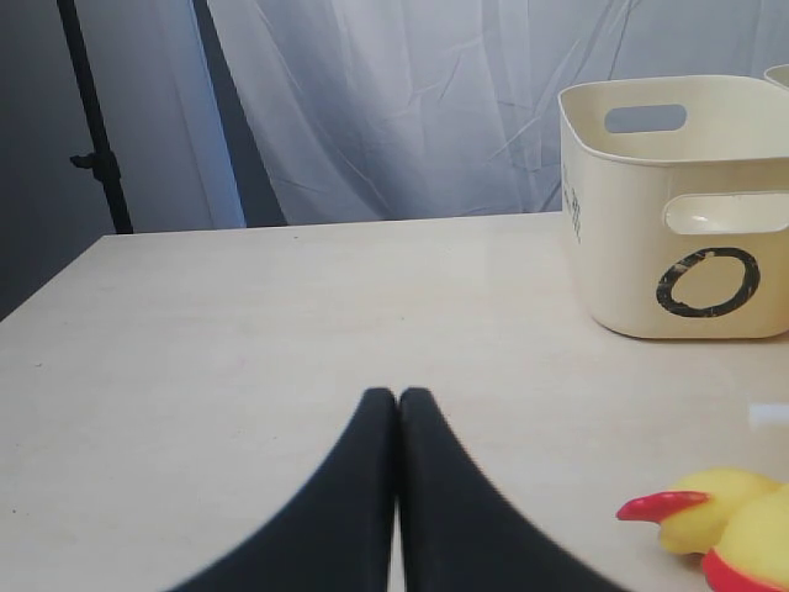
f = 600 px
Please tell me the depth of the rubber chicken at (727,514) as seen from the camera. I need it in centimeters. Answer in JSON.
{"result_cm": 26.3}
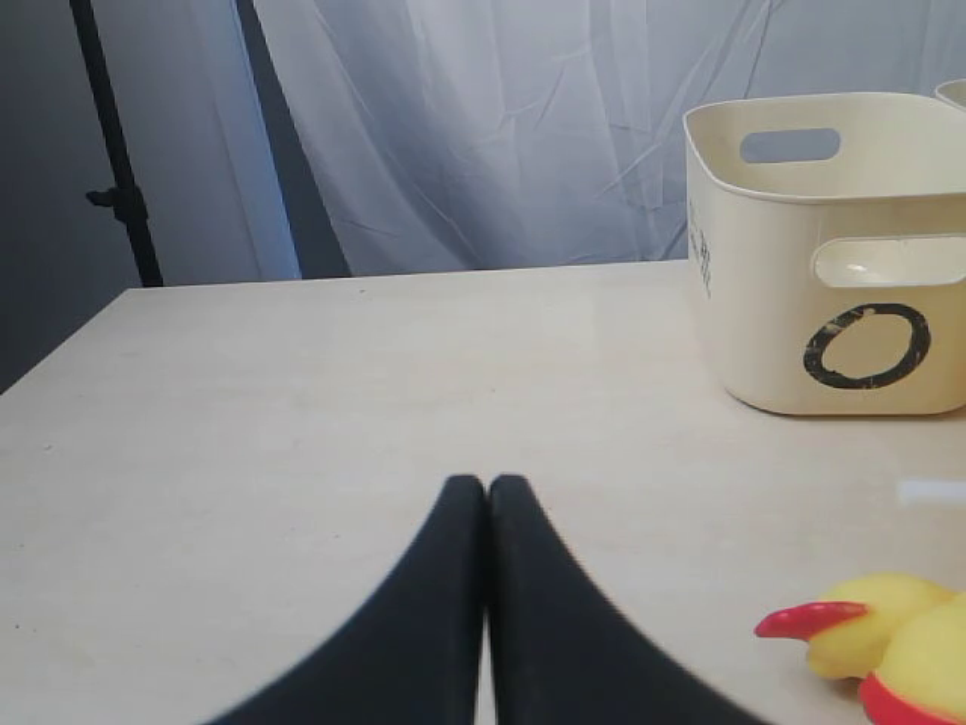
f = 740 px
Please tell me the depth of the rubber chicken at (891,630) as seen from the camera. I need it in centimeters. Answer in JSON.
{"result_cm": 26.3}
